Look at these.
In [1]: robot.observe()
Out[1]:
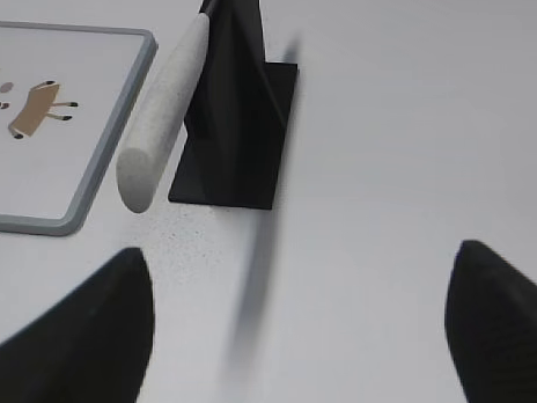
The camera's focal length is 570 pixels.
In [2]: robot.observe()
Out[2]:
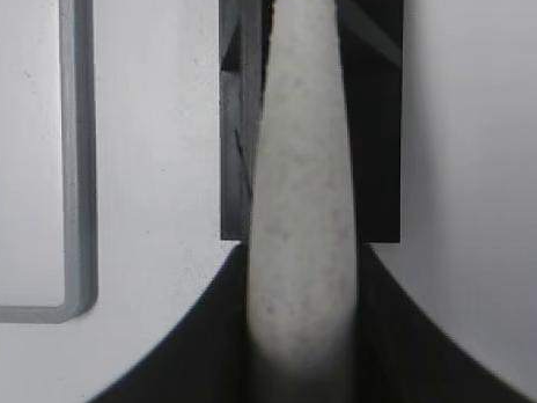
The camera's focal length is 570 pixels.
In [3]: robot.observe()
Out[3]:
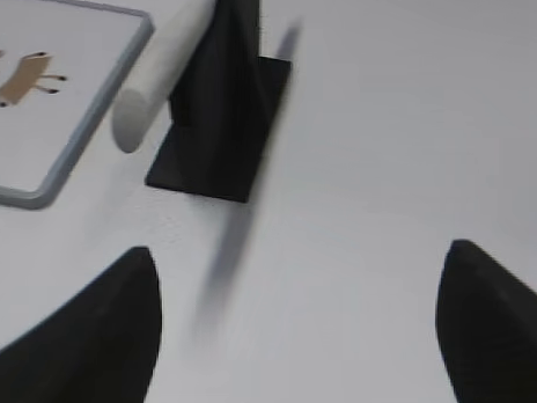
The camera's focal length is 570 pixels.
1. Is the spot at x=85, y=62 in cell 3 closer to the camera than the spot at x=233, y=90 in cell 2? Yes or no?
No.
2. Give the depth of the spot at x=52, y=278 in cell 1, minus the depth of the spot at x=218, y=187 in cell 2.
15 cm.
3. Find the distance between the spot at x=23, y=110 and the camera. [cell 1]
49 cm.
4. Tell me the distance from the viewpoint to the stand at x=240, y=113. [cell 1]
42 cm.
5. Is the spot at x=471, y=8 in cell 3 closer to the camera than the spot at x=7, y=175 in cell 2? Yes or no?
No.
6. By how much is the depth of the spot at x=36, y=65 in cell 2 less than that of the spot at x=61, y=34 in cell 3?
26 cm.
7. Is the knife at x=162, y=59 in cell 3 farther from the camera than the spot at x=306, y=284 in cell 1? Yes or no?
No.
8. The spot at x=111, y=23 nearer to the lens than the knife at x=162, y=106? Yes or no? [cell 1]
No.
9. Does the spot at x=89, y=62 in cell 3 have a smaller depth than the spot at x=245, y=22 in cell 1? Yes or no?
No.
